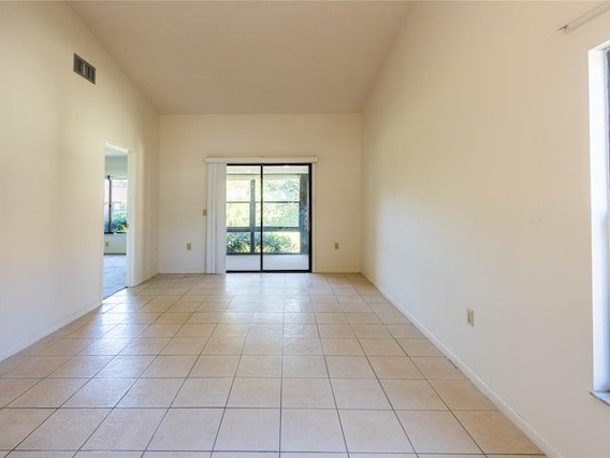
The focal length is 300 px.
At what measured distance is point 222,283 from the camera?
15.3 feet

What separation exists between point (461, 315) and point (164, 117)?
5.51 meters

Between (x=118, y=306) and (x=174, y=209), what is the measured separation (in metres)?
2.32

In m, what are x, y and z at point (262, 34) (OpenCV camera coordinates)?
(-0.47, -2.13, 3.23)

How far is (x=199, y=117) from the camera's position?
5.33 meters

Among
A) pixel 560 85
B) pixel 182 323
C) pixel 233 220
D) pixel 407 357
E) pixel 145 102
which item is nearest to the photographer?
pixel 560 85

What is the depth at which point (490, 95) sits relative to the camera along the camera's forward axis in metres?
1.69

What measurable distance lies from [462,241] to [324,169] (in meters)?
3.67

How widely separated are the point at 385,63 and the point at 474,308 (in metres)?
3.24

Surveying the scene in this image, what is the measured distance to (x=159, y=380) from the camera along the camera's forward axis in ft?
6.26

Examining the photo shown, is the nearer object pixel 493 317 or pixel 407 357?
pixel 493 317

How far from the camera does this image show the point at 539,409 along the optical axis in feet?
4.48

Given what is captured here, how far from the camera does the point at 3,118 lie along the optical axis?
2.15 metres

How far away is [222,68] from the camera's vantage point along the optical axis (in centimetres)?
388

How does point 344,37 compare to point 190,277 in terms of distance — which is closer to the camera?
point 344,37

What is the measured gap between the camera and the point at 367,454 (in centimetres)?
132

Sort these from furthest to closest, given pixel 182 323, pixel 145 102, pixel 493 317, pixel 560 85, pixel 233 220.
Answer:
pixel 233 220, pixel 145 102, pixel 182 323, pixel 493 317, pixel 560 85

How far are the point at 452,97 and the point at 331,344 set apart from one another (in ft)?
6.88

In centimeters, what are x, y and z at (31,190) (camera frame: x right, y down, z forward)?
(-226, -31, 243)

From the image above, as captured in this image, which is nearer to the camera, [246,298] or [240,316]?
[240,316]

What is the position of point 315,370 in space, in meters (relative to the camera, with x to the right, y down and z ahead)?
(0.07, 0.97, 2.03)

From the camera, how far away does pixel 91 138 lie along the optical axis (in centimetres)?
326

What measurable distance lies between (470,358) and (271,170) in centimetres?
440
